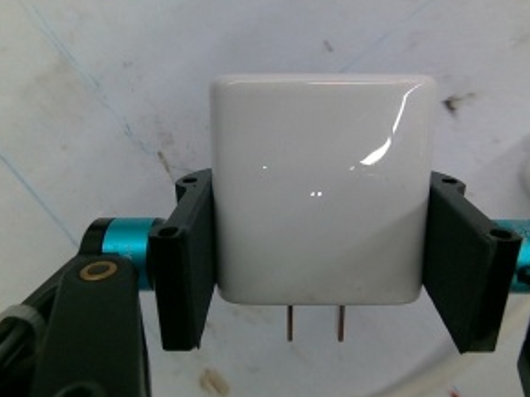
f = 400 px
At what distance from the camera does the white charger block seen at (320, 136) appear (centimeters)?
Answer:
8.8 cm
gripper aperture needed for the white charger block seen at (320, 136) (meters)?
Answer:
0.049 m
